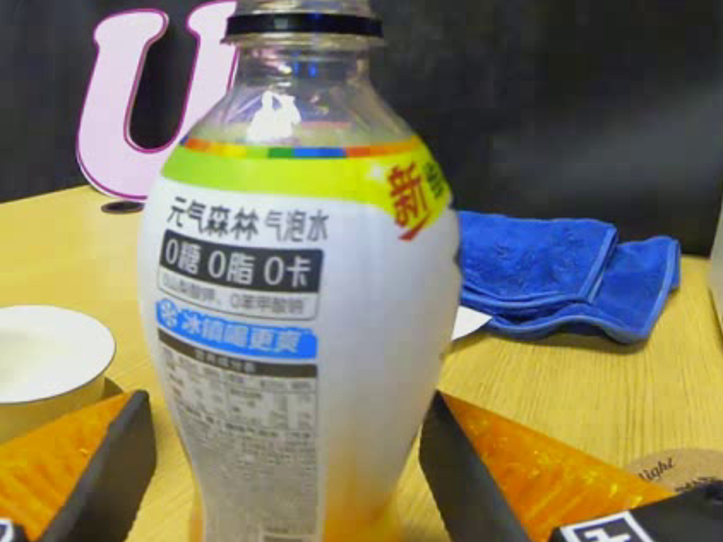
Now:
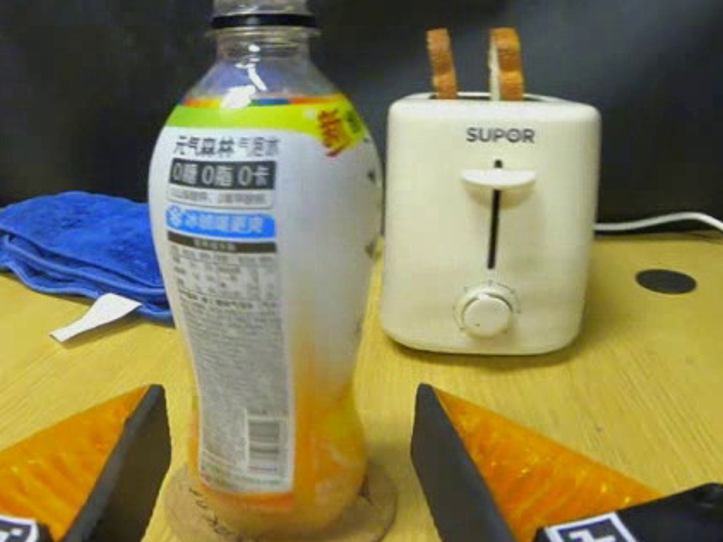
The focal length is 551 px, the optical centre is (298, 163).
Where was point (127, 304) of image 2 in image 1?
[479, 318]
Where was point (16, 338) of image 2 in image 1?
hidden
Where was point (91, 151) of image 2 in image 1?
hidden
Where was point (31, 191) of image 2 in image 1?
hidden
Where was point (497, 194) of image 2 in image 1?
out of view
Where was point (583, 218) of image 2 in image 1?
out of view
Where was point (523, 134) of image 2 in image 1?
out of view
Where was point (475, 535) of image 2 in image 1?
on the gripper
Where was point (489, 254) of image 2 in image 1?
out of view
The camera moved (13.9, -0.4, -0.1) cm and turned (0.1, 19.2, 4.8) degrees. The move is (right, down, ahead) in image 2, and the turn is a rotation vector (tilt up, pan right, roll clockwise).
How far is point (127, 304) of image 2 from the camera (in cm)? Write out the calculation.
In image 1: (479, 318)
Lens distortion: too large to triangulate
Estimated depth: about 36.3 cm
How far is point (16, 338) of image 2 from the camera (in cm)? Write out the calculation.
In image 1: hidden, so can't triangulate
Estimated depth: about 32.4 cm
